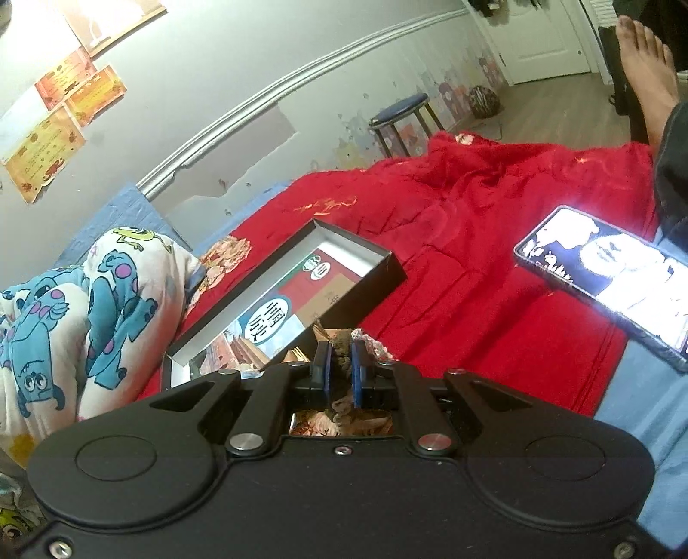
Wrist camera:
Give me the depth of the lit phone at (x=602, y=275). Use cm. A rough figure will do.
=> 16 centimeters
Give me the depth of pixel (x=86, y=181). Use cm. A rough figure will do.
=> 97 centimeters
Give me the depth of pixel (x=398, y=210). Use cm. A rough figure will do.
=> 41 centimeters
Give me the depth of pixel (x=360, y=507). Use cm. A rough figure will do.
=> 4 centimeters
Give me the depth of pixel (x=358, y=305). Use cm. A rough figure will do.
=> 29 centimeters
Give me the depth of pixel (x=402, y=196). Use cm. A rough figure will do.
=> 42 centimeters
